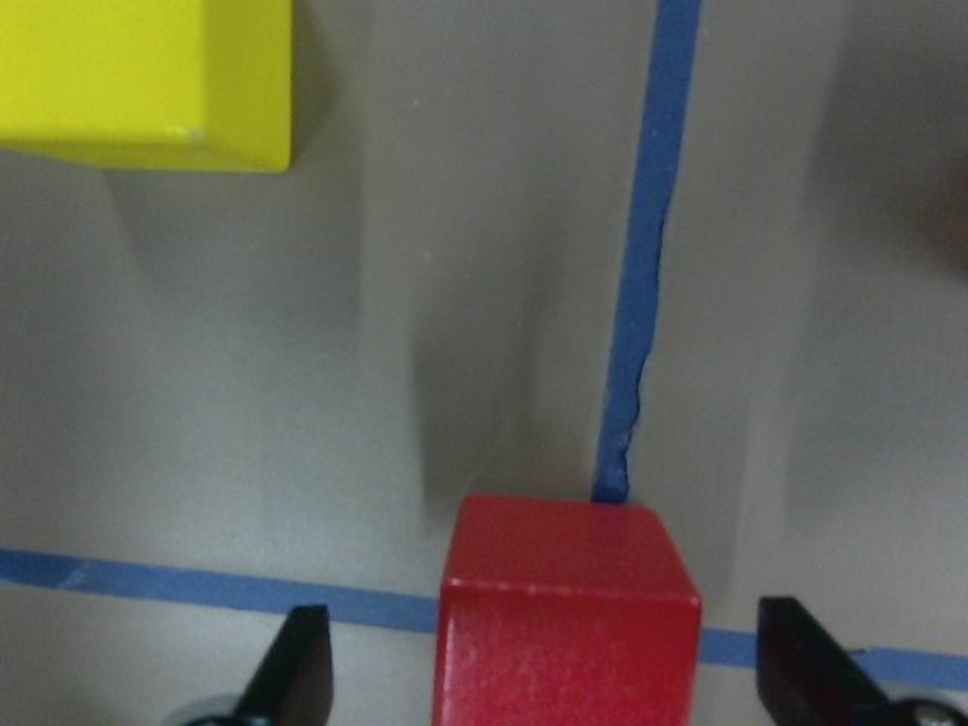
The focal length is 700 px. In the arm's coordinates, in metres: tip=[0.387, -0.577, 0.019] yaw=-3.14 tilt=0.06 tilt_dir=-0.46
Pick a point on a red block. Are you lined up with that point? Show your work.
Red block: pixel (566, 614)
Going straight down, the gripper lands at: (538, 616)
Offset right in the image ≈ 0.005 m
Offset up in the image ≈ 0.013 m
Image right, in the arm's axes = (cos(yaw), sin(yaw)) = (cos(-3.14), sin(-3.14)) = (-1.000, -0.002)
Image up, in the arm's axes = (-sin(yaw), cos(yaw)) = (0.002, -1.000)
Move = offset right · image right + offset up · image up = 0.005 · (-1.000, -0.002) + 0.013 · (0.002, -1.000) = (-0.005, -0.013) m
Goal = tip + move = (0.387, -0.577) + (-0.005, -0.013) = (0.382, -0.590) m
Length of the move = √((-0.005)² + (-0.013)²) = 0.014 m
Lined up (within 0.02 m)? 0.014 < 0.02, so yes
